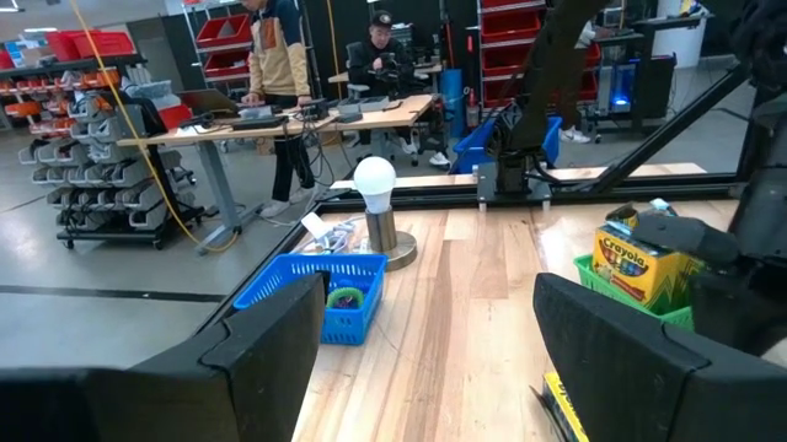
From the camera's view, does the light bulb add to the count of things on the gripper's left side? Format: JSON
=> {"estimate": "yes"}
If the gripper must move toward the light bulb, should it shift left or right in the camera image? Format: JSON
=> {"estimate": "left"}
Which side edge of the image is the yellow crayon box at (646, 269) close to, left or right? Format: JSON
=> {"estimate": "right"}
